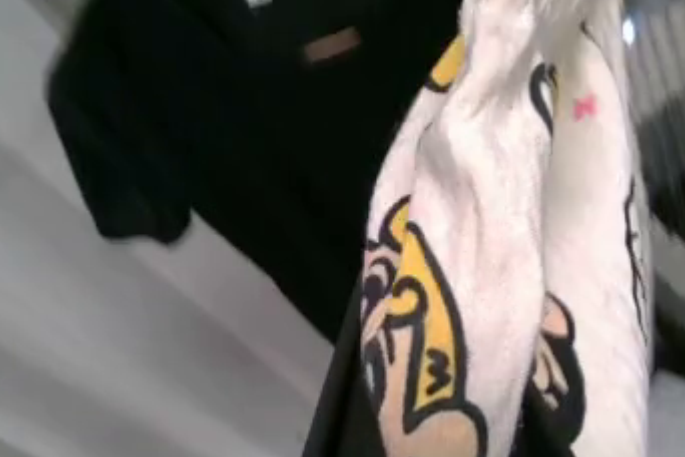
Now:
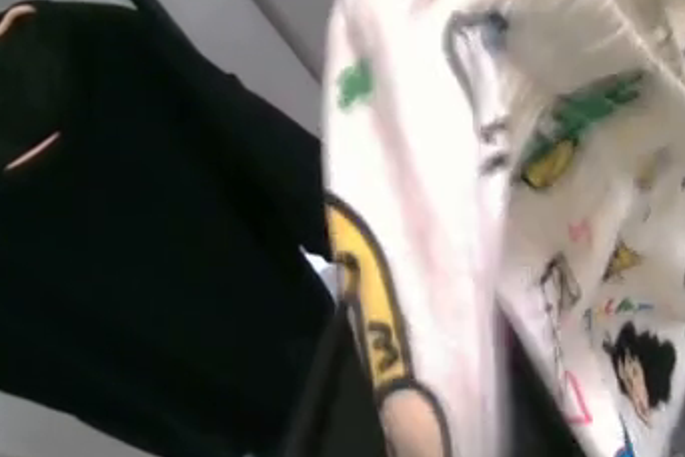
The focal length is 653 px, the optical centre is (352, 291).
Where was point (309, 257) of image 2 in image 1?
hidden
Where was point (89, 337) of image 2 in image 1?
[318, 223]
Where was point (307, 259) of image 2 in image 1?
hidden
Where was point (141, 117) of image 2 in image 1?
[436, 37]
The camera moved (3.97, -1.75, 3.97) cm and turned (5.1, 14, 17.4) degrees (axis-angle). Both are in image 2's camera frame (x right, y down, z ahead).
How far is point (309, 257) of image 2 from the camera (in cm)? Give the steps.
Match in image 1: hidden, so can't triangulate
Depth ≈ 61.1 cm
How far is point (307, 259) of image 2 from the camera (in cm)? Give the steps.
Match in image 1: hidden, so can't triangulate
Depth ≈ 61.1 cm
